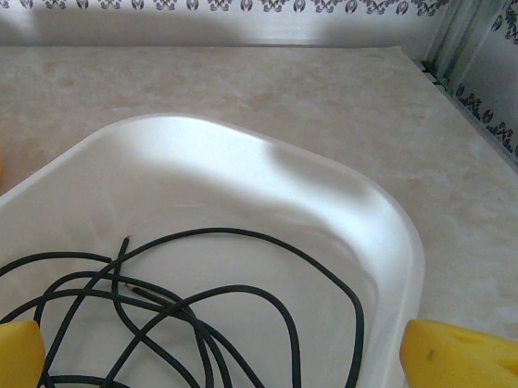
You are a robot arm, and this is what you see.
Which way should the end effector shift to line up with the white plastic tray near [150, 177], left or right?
left
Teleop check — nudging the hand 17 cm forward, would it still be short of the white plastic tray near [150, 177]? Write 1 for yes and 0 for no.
0
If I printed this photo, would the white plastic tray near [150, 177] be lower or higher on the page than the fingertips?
higher
